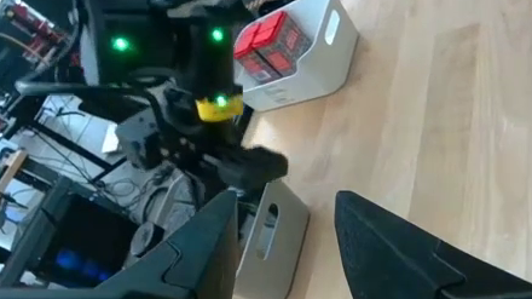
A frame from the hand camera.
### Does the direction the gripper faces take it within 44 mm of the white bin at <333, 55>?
no

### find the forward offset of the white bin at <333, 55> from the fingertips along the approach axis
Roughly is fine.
43 cm ahead.

